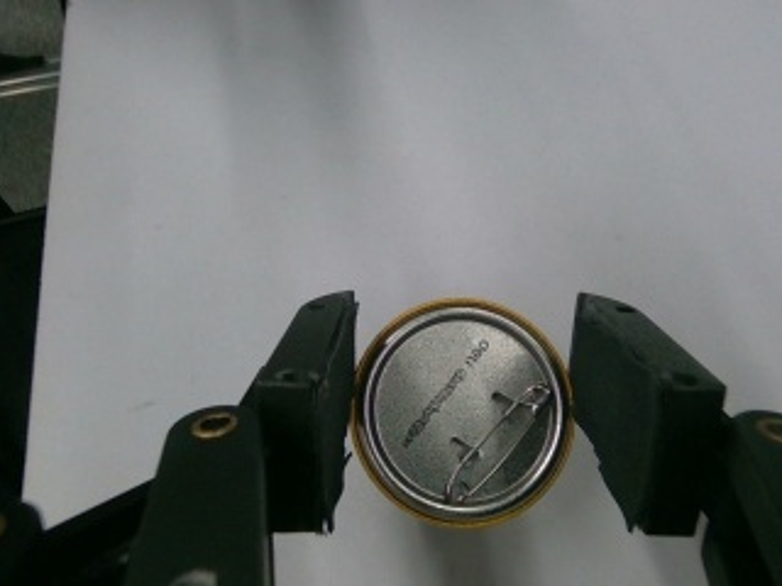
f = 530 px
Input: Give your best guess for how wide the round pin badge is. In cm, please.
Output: The width across the round pin badge works out to 3.4 cm.
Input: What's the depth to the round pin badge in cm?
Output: The camera is separated from the round pin badge by 8.6 cm.
